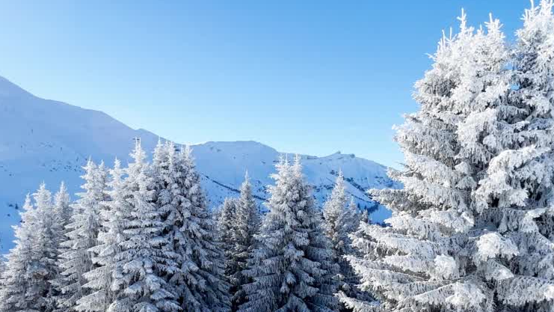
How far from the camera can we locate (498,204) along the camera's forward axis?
12009mm

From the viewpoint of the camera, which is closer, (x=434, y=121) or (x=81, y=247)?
(x=434, y=121)

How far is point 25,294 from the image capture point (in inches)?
1034

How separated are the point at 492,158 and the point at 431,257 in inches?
112

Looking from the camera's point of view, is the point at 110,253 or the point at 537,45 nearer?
the point at 537,45

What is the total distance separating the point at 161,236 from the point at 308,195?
790 centimetres

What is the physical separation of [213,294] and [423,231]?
13.6 m

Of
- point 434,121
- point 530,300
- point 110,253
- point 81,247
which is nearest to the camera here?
point 530,300

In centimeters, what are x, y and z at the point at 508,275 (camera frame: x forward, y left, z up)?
(1061, -534, -283)

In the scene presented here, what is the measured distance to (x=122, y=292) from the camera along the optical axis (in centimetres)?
1982

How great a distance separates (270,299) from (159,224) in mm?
6733

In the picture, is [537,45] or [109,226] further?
[109,226]

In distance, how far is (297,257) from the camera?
21860 millimetres

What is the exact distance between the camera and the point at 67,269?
79.0ft

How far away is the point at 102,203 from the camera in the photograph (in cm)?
2213

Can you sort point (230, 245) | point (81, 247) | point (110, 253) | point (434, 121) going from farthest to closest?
1. point (230, 245)
2. point (81, 247)
3. point (110, 253)
4. point (434, 121)

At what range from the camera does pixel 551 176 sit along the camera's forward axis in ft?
38.8

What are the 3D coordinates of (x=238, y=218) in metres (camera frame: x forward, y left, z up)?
(29.23, 2.67, -4.22)

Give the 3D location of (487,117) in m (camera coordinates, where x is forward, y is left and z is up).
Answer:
(11.30, -5.02, 0.87)

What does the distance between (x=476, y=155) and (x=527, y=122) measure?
134 cm

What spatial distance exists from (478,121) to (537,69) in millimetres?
2366

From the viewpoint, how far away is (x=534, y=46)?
12.6 m

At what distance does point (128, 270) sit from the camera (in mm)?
19975
